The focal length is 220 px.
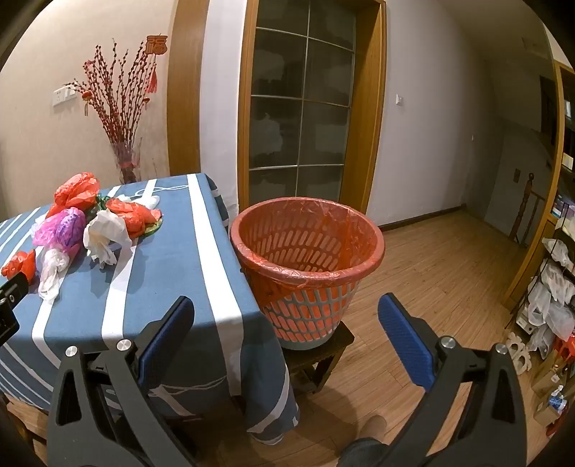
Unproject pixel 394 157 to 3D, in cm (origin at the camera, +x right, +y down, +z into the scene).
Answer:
(89.6, -63.5, 162.8)

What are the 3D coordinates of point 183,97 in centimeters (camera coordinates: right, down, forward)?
(-48.7, -63.5, 81.1)

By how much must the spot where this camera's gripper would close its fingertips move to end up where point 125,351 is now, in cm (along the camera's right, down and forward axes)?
(-6.1, 0.7, -7.2)

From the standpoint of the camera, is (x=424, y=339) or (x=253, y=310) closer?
(x=424, y=339)

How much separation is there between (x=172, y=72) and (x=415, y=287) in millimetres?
1909

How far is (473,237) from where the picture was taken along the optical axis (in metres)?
2.109

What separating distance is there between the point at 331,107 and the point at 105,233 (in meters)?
1.687

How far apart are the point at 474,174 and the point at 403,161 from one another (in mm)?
2343

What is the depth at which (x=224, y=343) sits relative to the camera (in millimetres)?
212

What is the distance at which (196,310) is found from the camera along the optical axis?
0.679ft

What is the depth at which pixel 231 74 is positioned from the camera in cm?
86.2

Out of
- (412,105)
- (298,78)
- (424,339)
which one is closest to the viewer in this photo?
(424,339)

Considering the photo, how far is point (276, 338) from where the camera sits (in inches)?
9.66

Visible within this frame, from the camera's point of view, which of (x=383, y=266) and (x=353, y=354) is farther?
(x=383, y=266)

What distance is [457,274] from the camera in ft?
4.789

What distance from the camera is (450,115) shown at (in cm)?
172.8

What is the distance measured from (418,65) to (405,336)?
87.39 inches

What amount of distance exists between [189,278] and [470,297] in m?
1.851

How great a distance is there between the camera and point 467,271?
1.494 metres

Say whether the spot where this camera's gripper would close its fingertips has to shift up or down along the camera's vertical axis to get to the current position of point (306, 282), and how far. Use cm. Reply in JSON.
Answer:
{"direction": "down", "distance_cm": 2.6}

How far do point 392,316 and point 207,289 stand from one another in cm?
20.2

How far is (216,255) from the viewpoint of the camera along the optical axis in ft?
0.967

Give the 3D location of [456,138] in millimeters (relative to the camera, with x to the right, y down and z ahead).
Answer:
(2076, -1170, 1957)

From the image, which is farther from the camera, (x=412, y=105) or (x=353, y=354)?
(x=412, y=105)

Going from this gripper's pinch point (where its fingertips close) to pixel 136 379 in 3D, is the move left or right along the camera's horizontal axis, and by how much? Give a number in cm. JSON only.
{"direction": "left", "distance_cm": 5.1}

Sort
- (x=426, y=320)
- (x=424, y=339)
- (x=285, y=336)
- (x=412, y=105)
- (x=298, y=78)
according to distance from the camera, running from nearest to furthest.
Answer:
1. (x=424, y=339)
2. (x=285, y=336)
3. (x=426, y=320)
4. (x=298, y=78)
5. (x=412, y=105)

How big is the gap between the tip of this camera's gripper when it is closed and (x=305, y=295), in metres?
0.201
